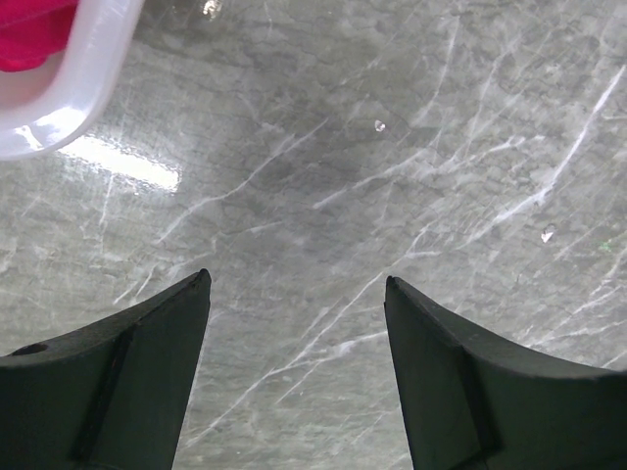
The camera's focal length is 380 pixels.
**Question:** Depth reading at pixel (317, 446)?
**Answer:** 372 millimeters.

**Question:** Does pixel (177, 302) lie farther from the camera than pixel (47, 347)? Reply YES or NO.
**Answer:** YES.

**Question:** How much distance separates the camera from pixel (253, 385)?
**Answer:** 318 millimeters.

**Question:** Quick one: depth of pixel (341, 211)?
**Answer:** 261 millimeters.

**Question:** Which is nearer to the camera, would you say: pixel (97, 42) or pixel (489, 362)?
**Answer:** Pixel (489, 362).

**Question:** How far off is pixel (47, 347) from pixel (317, 446)?
**Answer:** 351 millimeters.

**Question:** what is distance between pixel (253, 385) and pixel (341, 211)
**Answer:** 167 millimeters.

